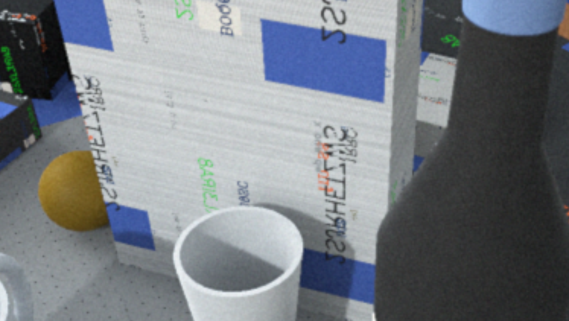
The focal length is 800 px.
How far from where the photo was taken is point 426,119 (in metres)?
0.611

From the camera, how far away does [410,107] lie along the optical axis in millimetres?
436

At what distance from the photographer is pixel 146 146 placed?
47.4 cm

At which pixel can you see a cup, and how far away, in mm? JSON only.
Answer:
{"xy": [250, 318], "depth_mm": 412}

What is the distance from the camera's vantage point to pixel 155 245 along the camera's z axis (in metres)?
0.528

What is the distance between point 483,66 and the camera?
0.230m

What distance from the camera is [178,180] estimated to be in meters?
0.482

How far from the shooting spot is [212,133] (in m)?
0.448

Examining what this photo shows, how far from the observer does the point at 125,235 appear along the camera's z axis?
533mm
